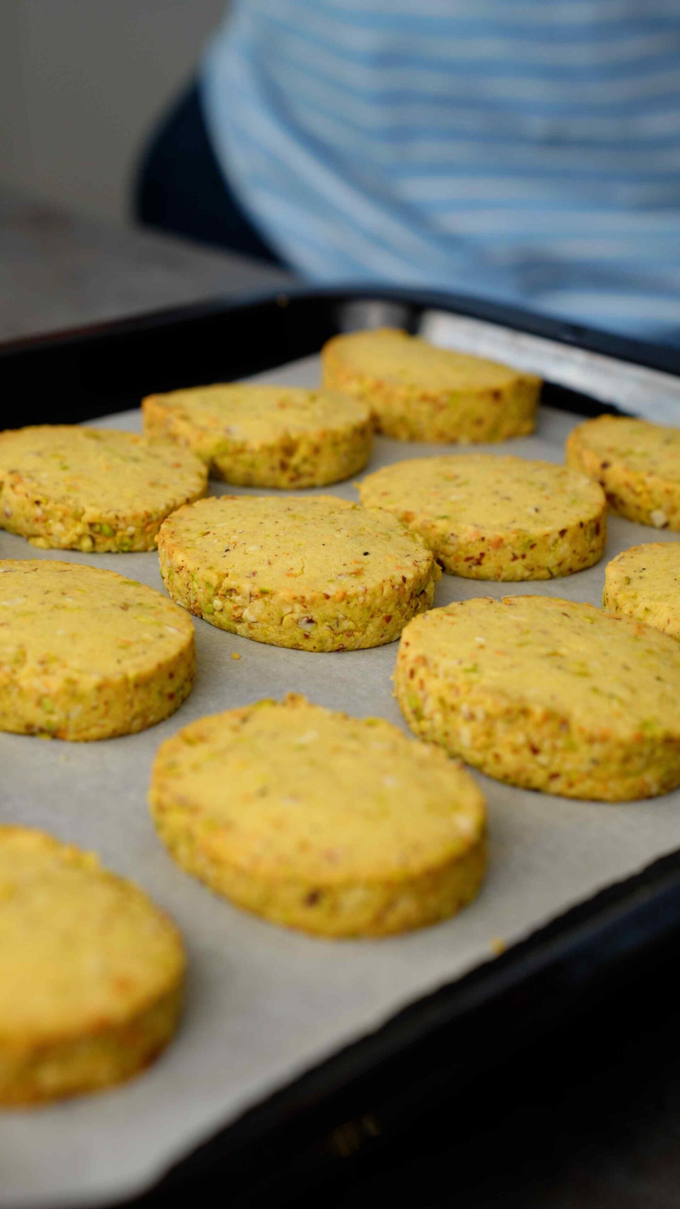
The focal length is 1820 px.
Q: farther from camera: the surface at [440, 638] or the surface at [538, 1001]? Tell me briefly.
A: Looks like the surface at [440, 638].
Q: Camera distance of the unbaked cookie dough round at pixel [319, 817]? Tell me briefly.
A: Roughly 12.3 inches.
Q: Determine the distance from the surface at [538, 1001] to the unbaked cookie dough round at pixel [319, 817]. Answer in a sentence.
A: The distance is about 1.9 inches.
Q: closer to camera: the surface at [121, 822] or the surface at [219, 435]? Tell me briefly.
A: the surface at [121, 822]
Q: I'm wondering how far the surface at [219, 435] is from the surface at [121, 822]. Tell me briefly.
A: Roughly 4.8 inches.
